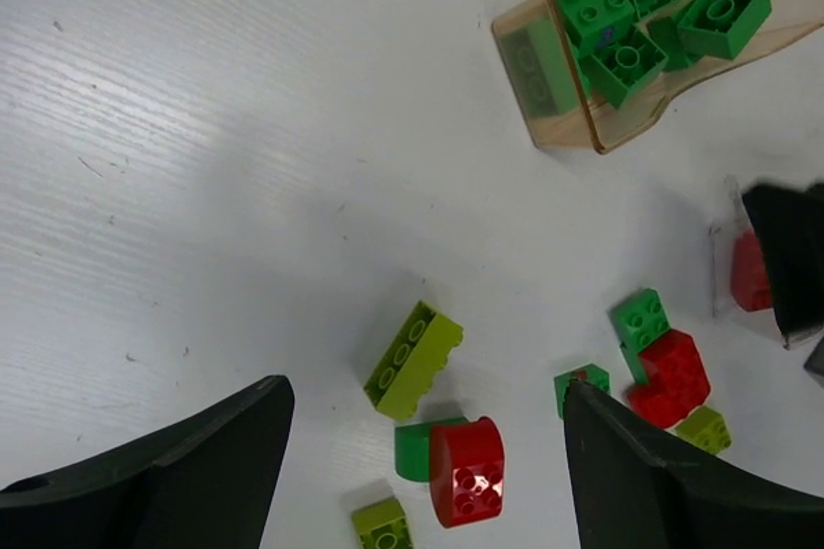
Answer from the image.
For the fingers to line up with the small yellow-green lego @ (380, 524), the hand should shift 3.1 centimetres to the left.
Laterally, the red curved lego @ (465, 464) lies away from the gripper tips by 1.9 centimetres to the right.
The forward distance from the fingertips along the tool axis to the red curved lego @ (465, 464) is 4.9 centimetres.
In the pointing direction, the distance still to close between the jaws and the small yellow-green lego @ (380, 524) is 3.4 centimetres.
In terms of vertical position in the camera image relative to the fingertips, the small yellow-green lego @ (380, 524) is further down.
